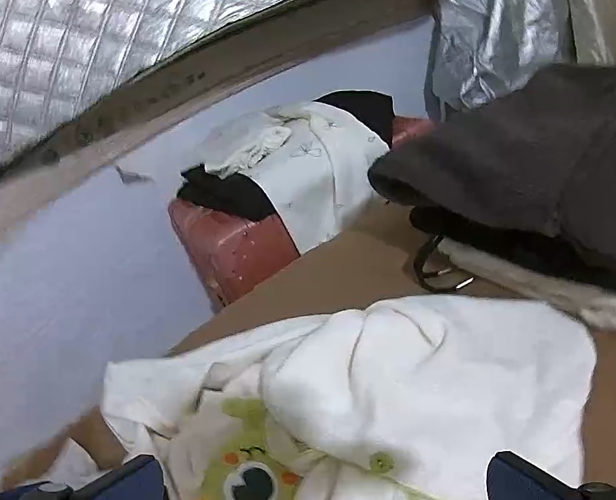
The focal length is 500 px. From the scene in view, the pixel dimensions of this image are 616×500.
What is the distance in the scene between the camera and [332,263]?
60.7 cm

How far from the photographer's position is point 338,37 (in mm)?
965

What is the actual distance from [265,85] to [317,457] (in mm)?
751

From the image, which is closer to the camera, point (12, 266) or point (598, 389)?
point (598, 389)

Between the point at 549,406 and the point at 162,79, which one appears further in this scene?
the point at 162,79

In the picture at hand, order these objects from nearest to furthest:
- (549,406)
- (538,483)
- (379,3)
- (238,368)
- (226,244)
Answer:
(538,483) < (549,406) < (238,368) < (226,244) < (379,3)

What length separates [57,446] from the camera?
530 millimetres

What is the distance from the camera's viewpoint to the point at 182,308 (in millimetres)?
969

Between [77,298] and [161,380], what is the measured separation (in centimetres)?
47.0

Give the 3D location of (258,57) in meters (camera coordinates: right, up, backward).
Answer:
(-0.094, 0.372, -0.900)

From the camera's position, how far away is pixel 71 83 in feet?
2.316

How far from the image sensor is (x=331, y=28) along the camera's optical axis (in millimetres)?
948

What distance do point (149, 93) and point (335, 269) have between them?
495 millimetres

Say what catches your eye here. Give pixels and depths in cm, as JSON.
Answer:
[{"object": "cream garment", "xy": [440, 376], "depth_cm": 35.0}]

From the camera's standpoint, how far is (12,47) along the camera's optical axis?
25.59 inches

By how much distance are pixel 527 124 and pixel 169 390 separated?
1.448ft

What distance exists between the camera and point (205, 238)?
2.310 feet

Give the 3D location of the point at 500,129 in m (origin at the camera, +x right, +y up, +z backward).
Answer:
(0.184, 0.123, -0.448)
